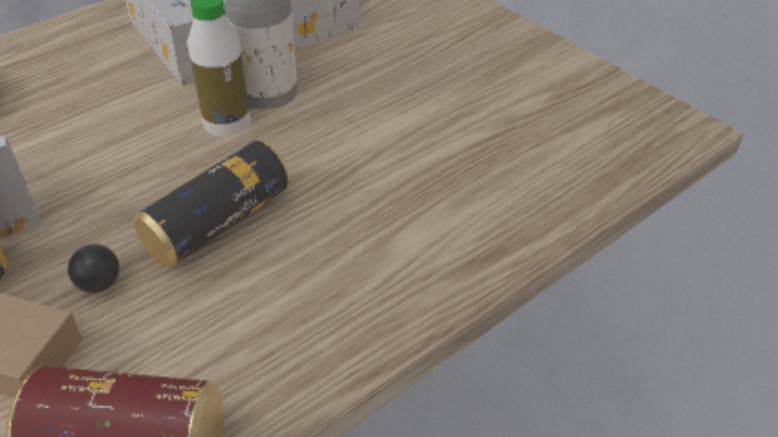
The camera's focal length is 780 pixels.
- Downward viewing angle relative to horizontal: 44 degrees
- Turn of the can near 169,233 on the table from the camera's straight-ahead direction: 41 degrees
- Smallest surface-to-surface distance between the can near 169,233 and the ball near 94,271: 26 millimetres
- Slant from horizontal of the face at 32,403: 15 degrees
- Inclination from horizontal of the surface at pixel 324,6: 90 degrees
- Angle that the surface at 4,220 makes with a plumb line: 0 degrees
